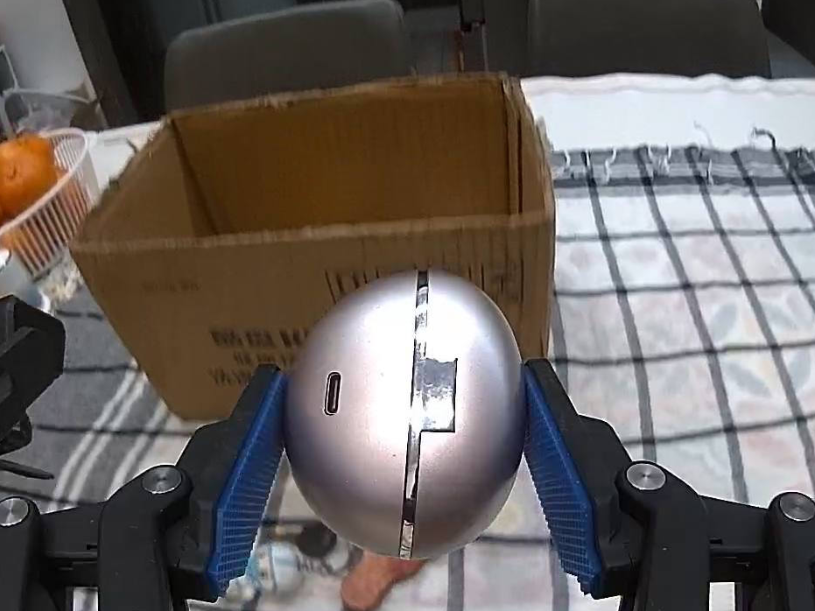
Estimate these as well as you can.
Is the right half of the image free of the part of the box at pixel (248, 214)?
yes

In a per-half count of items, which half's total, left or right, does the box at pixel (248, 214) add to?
left

